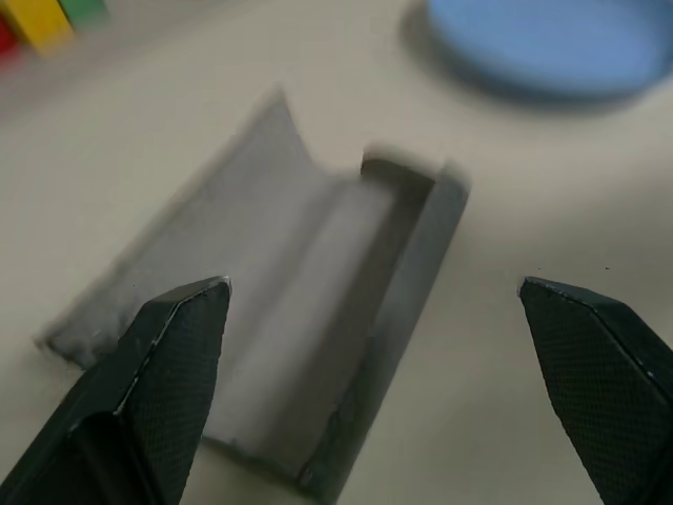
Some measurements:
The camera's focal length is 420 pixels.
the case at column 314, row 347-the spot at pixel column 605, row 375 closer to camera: the spot at pixel column 605, row 375
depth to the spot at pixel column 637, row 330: 0.07 m
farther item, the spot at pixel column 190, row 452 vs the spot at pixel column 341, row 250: the spot at pixel column 341, row 250
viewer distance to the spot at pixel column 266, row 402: 0.16 m
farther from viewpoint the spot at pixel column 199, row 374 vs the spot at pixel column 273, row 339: the spot at pixel column 273, row 339
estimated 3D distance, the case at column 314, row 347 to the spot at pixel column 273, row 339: 0.02 m
